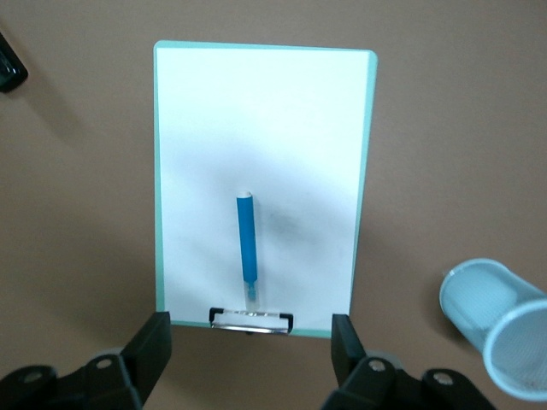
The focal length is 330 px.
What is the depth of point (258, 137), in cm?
34.1
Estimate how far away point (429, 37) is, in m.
0.316
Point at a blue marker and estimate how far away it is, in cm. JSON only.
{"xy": [245, 213], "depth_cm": 34.3}
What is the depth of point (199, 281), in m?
0.374
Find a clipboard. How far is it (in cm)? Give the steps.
Location: (268, 121)
Opposite edges: (154, 183), (363, 194)
Size in the image = √((363 - 154)² + (194 - 183)²) = 209 px
Physical size ≈ 22.3 cm
Depth = focal length · physical size / size in the image = 330 · 22.3 / 209 = 35.2 cm
